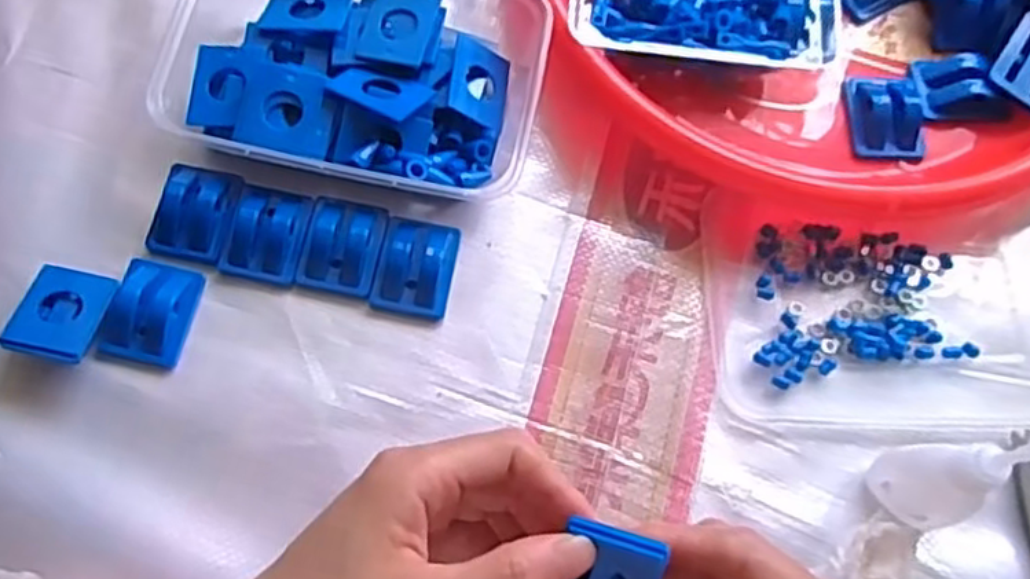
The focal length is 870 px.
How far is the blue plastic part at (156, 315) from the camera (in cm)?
37.3
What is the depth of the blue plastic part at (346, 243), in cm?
38.9
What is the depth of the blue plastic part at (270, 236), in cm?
38.7
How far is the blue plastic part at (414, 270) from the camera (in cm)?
38.6
